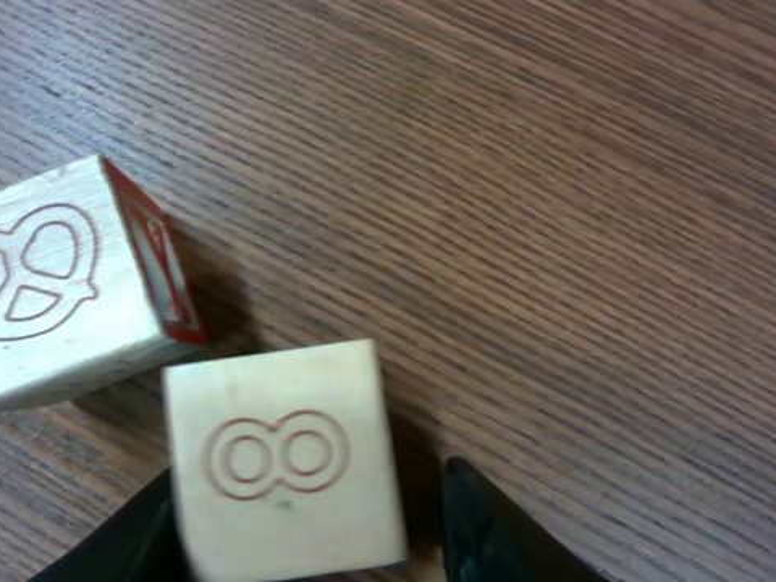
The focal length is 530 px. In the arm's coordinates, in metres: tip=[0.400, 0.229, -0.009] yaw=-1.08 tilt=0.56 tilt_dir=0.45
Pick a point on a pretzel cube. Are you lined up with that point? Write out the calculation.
Pretzel cube: pixel (46, 283)
Going straight down, the gripper lands at: (322, 482)
Offset right in the picture ≈ -0.039 m
Offset up in the picture ≈ 0.032 m
Picture right, in the arm's axes = (cos(yaw), sin(yaw)) = (cos(-1.08), sin(-1.08)) = (0.471, -0.882)
Picture up, in the arm's axes = (-sin(yaw), cos(yaw)) = (0.882, 0.471)
Move = offset right * picture right + offset up * picture up = -0.039 * (0.471, -0.882) + 0.032 * (0.882, 0.471) = (0.010, 0.049) m
New position = tip + move = (0.400, 0.229) + (0.010, 0.049) = (0.410, 0.278) m
Length of the move = sqrt(0.010^2 + 0.049^2) = 0.050 m
Lined up (within 0.02 m)? 0.050 >= 0.02, so no
